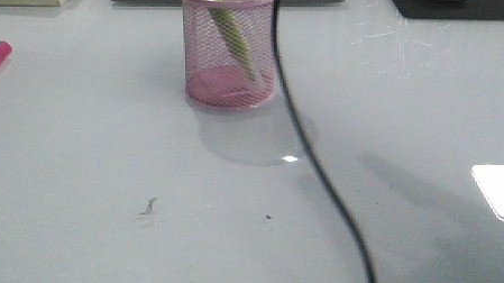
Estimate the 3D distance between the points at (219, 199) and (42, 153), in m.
0.145
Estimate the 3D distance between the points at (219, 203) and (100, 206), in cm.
7.8
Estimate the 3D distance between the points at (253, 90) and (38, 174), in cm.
17.7
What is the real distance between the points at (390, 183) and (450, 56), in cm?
24.0
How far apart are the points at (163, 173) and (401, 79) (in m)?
0.253
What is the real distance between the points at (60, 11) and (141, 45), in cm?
16.2
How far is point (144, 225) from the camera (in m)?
0.343
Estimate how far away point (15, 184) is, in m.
0.382
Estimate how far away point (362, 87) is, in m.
0.508
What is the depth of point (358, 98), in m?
0.487
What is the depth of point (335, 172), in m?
0.392
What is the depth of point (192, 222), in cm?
34.5
